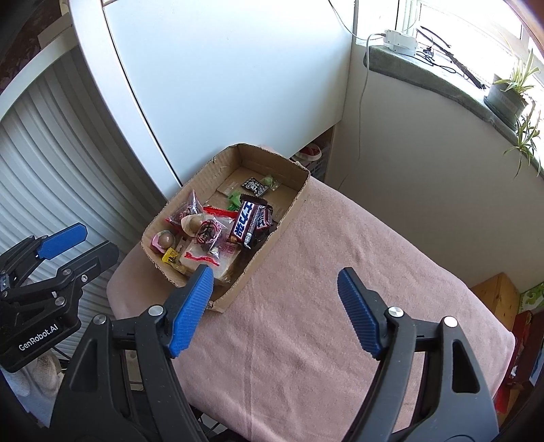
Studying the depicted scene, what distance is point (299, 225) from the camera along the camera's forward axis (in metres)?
0.35

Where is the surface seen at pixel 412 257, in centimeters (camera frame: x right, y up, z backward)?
(23.6, -7.3, -29.7)

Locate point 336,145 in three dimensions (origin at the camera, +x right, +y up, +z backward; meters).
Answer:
(0.258, 0.288, -0.811)

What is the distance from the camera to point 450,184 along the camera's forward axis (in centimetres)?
49.9

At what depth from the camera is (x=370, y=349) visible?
0.202 ft

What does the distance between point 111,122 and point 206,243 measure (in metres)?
0.31

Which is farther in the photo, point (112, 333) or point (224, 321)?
point (224, 321)

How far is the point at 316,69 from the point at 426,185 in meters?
0.52

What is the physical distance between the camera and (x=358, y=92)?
568mm

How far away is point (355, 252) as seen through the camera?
0.31m

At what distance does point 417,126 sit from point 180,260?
0.69 meters

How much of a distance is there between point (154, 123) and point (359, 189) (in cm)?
81.5

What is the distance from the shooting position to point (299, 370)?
0.741ft

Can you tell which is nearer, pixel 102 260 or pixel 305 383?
pixel 102 260

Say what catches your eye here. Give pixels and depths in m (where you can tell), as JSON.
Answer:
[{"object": "wooden box", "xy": [496, 292]}, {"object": "open cardboard box", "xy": [289, 218]}, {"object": "white cabinet panel", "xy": [221, 85], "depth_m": 0.302}, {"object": "dark chocolate bar", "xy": [247, 221], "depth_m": 0.282}]

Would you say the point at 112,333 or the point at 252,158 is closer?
the point at 112,333

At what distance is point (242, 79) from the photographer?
32.4 centimetres

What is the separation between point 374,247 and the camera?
31.5cm
